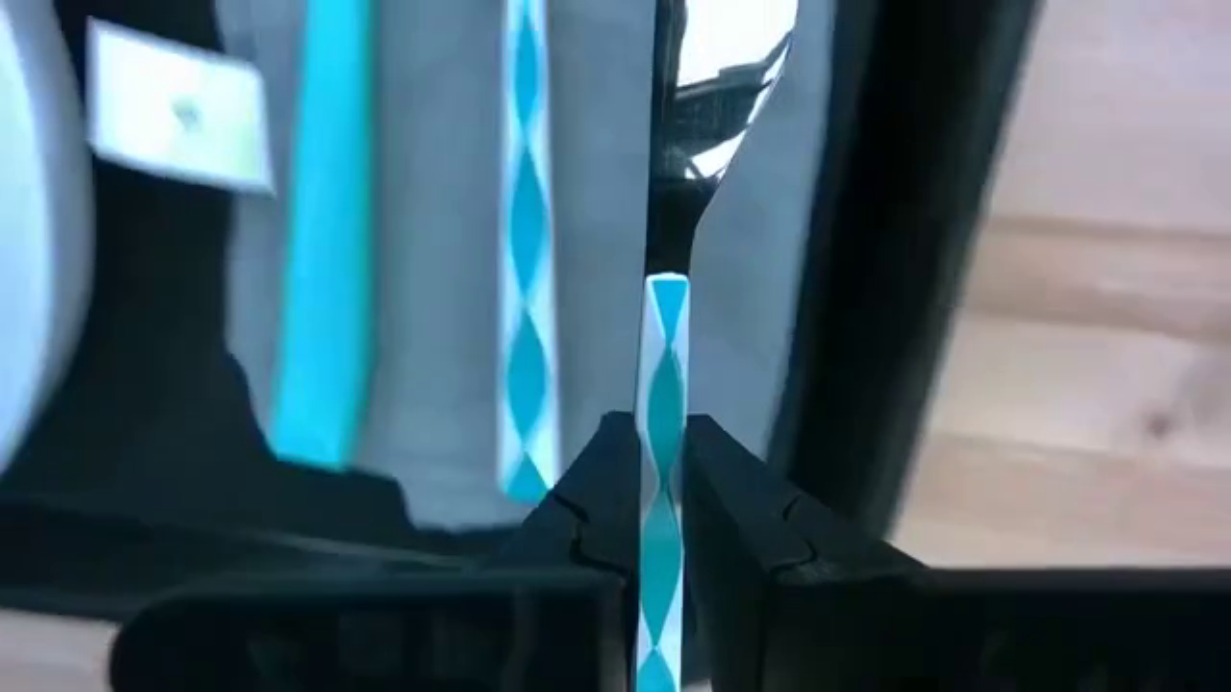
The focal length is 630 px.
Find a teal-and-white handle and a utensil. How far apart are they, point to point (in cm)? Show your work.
Teal-and-white handle: at (327, 289), depth ~ 14.7 cm
Utensil: at (527, 468), depth ~ 15.3 cm
Offset across the image ~ 6.3 cm
Depth offset = 15.3 - 14.7 = 0.6 cm
Total distance = sqrt(offset across the image**2 + depth offset**2) = sqrt(6.3**2 + 0.6**2) = 6.3 cm
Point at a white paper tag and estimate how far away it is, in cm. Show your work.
Pixel: (177, 95)
Edge pixels: (161, 176), (197, 48)
Span in pixels = sqrt((197 - 161)**2 + (176 - 48)**2) = 133 px
Actual span ~ 2.9 cm
Depth = focal length * actual span / span in pixels = 630 * 2.9 / 133 = 13.7 cm
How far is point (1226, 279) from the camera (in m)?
0.14
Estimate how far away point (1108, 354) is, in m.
0.15
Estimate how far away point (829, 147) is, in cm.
13.4
